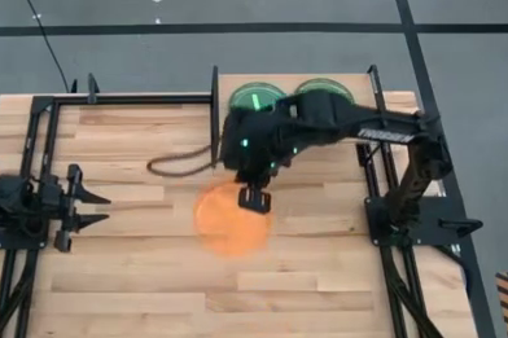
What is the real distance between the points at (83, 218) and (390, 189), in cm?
66.8
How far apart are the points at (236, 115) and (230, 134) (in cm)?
2.9
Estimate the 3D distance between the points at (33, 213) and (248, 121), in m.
0.510
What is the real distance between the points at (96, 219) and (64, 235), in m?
0.072
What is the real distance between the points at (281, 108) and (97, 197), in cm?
45.4
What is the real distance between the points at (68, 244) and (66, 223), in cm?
5.5
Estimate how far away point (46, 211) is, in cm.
82.5
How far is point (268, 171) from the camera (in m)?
0.701
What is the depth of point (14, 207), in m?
0.806
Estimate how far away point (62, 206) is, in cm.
86.4
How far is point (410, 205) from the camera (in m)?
0.879
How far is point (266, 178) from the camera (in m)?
0.728
